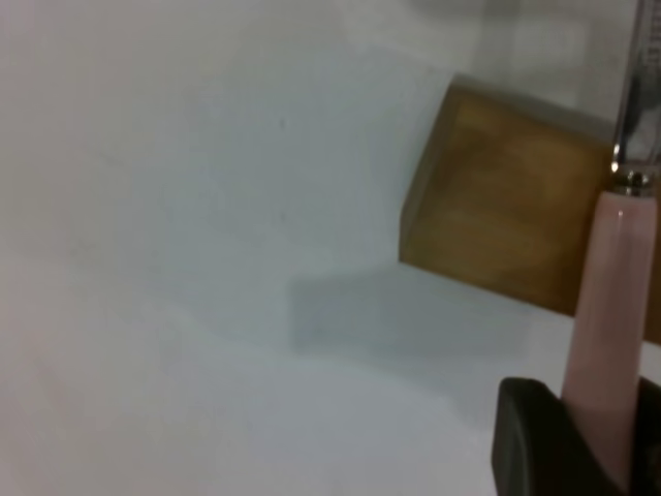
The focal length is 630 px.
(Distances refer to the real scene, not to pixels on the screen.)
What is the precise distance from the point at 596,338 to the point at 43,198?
0.130m

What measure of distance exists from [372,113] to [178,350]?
0.268 feet

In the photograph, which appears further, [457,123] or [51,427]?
[51,427]

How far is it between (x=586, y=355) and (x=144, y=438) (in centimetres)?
12.6

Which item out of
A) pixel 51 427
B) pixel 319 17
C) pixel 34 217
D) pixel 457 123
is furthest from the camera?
pixel 51 427

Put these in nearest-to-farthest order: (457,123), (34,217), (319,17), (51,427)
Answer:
(457,123) → (319,17) → (34,217) → (51,427)

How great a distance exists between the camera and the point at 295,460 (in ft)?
0.583

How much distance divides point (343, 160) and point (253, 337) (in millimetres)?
53

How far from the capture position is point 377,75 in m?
0.139

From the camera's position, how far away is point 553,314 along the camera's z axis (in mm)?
155

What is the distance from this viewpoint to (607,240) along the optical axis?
107mm

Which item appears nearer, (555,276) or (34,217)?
(555,276)

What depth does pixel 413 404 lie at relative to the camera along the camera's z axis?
16.7 cm

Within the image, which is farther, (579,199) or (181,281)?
(181,281)

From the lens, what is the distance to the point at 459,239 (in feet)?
0.383

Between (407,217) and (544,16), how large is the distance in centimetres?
5.1

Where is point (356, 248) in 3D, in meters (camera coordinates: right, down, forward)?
(0.008, -0.001, 0.154)

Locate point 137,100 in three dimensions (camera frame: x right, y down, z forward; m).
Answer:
(-0.044, -0.036, 0.147)

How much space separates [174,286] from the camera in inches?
6.43

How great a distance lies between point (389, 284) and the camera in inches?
6.15

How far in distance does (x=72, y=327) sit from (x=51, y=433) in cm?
3.7

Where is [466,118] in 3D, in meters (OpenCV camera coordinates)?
(0.025, -0.024, 0.110)

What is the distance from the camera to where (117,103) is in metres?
0.148
